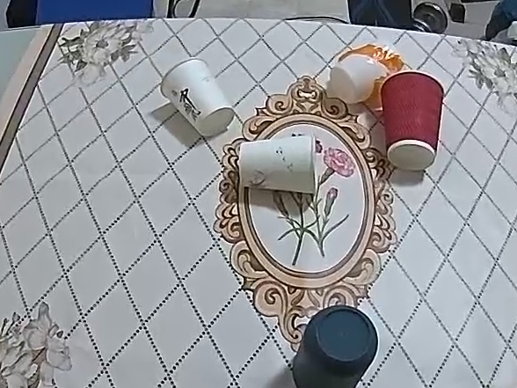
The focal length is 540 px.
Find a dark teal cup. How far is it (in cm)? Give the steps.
Pixel: (336, 355)
Edges: (302, 336), (363, 375)
Size in pixels = √((363 - 302)² + (375 - 336)²) = 72 px
Actual size ≈ 6.4 cm
Depth = focal length · actual size / size in pixels = 540 · 6.4 / 72 = 48.0 cm
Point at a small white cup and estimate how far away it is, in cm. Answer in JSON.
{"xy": [355, 74], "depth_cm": 67.0}
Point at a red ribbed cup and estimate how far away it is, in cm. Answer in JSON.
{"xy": [412, 118], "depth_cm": 61.8}
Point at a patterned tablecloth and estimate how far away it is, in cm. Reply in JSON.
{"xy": [138, 362], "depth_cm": 54.4}
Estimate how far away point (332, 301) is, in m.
0.573
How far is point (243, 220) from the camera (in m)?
0.627
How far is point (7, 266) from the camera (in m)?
0.602
